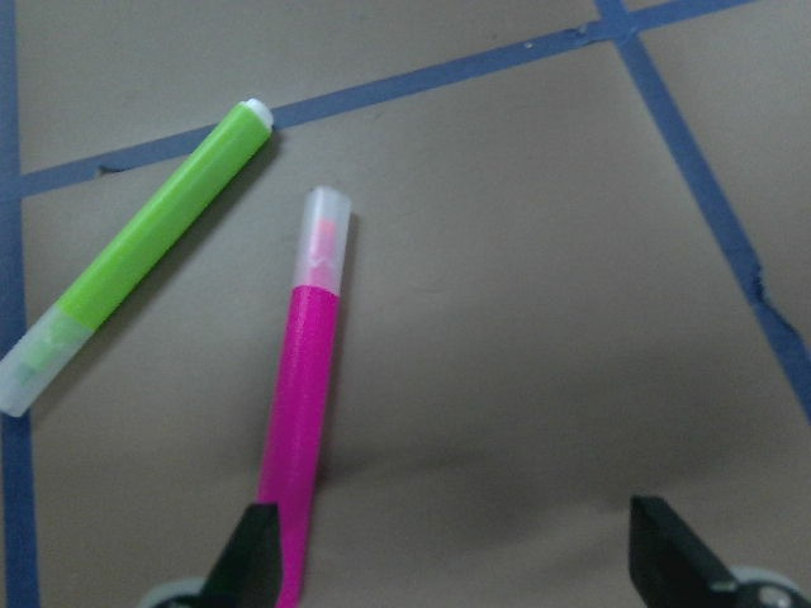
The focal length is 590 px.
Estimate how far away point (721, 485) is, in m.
0.167
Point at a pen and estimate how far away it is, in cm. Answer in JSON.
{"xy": [55, 338], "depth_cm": 18.7}
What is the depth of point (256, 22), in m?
0.240
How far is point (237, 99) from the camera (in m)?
0.228
